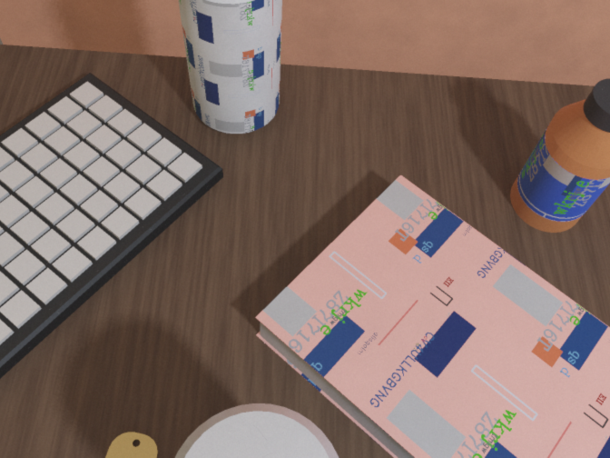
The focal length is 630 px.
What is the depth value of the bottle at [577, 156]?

36.7 cm

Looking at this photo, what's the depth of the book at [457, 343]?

35.6 cm

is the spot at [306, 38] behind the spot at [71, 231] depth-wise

Yes

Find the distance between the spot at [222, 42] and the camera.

37.7 cm

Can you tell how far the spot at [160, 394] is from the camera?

36.1 cm

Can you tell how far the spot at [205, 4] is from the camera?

35.6 cm

